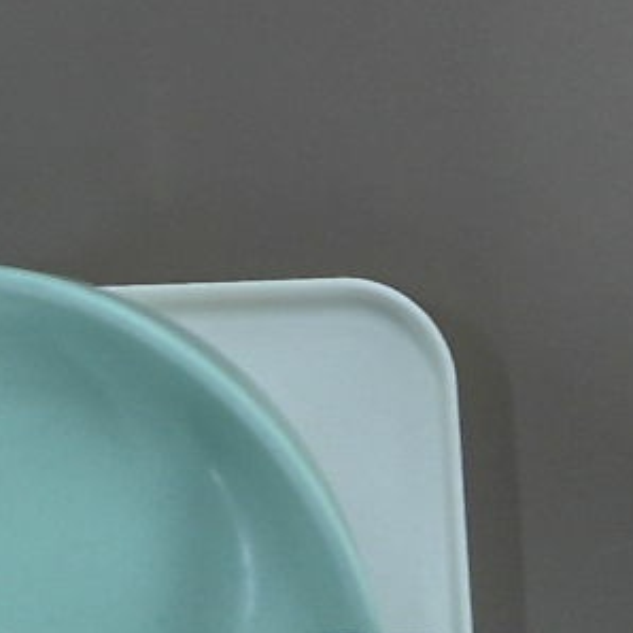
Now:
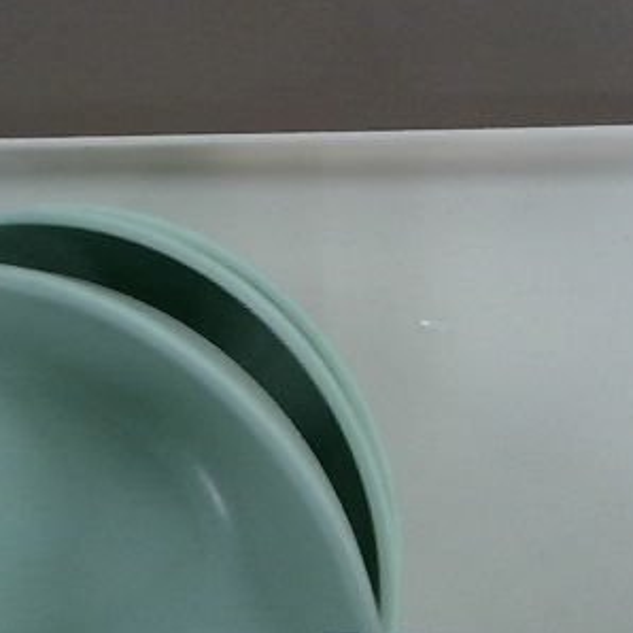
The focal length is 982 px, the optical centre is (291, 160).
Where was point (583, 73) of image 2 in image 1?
[290, 237]
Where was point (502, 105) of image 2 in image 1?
[237, 260]
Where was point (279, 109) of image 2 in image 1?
[91, 265]
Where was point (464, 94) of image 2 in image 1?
[212, 253]
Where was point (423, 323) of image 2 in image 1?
hidden
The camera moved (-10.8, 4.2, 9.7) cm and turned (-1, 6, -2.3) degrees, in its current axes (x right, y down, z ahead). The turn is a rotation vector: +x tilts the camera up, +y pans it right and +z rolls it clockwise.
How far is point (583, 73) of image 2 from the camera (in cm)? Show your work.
In image 1: (290, 237)
Lens distortion: small
Without the rotation = (290, 237) rotated by (1, -6, 2.3) degrees = (184, 218)
Disparity in x = 184 - 583 = -399 px
Pixels from centre = 184 - 291 = -107 px
Depth = (focal length * move right - pixels from centre * move ahead) / disparity = (982 * (-10.8) - (-107) * 9.7) / (-399) = (-10605.6 - (-1037.9)) / (-399) = -9567.7 / (-399) = 24.0 cm
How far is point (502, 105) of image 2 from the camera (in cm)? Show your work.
In image 1: (237, 260)
Lens distortion: small
Without the rotation = (237, 260) rotated by (1, -6, 2.3) degrees = (129, 239)
Disparity in x = 129 - 502 = -373 px
Pixels from centre = 129 - 291 = -162 px
Depth = (focal length * move right - pixels from centre * move ahead) / disparity = (982 * (-10.8) - (-162) * 9.7) / (-373) = (-10605.6 - (-1571.4)) / (-373) = -9034.2 / (-373) = 24.2 cm
